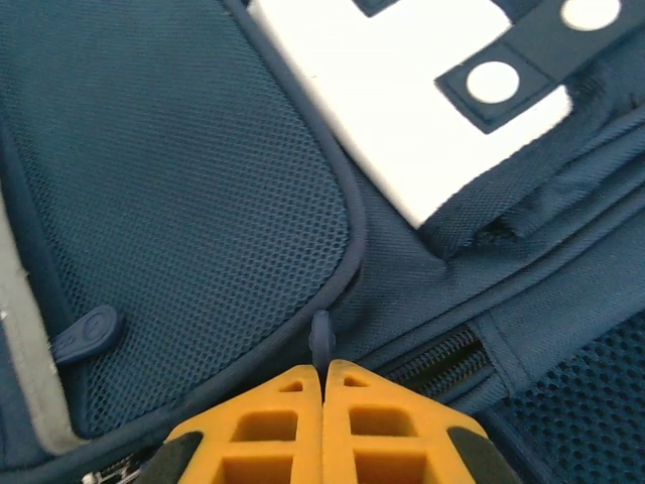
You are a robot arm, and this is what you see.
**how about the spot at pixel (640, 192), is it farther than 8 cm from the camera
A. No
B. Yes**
B.

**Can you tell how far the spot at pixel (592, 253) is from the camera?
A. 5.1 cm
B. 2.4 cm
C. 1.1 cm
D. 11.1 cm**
D.

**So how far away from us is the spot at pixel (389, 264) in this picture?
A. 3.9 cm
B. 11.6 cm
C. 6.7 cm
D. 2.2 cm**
B.

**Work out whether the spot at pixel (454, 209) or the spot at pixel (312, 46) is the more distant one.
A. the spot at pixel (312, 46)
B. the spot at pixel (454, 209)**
A.

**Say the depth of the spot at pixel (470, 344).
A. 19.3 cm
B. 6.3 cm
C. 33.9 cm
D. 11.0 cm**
D.

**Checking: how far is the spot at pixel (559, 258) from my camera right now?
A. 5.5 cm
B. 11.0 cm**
B.

